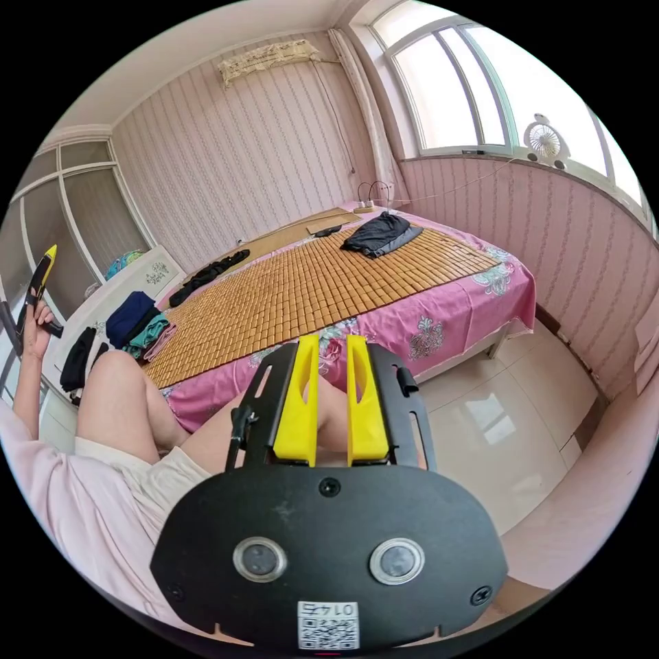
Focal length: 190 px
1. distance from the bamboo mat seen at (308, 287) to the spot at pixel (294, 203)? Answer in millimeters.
1658
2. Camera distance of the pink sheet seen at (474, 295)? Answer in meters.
0.428
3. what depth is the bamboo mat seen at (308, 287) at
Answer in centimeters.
66.1
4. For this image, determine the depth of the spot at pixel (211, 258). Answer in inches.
74.6
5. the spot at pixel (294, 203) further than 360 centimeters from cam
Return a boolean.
false
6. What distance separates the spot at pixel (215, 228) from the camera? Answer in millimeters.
1697
